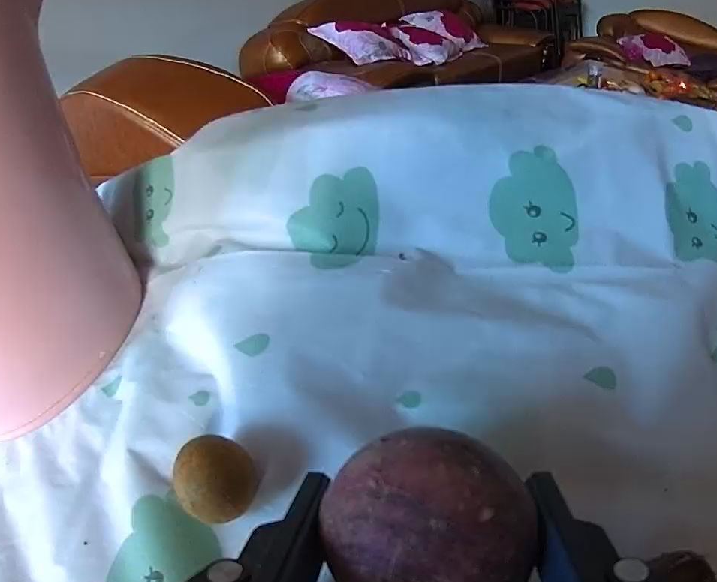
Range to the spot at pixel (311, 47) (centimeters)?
~210.8 cm
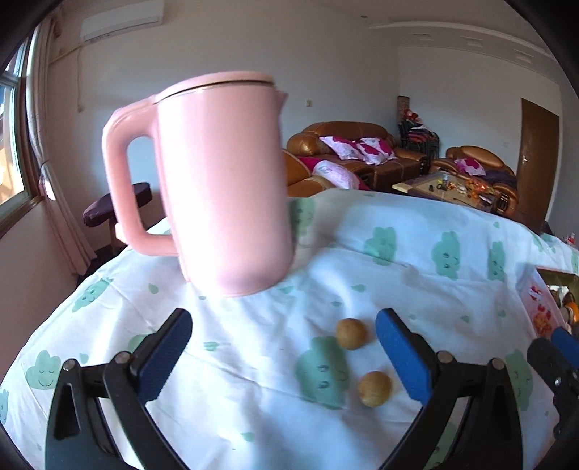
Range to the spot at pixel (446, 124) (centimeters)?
~275.1 cm
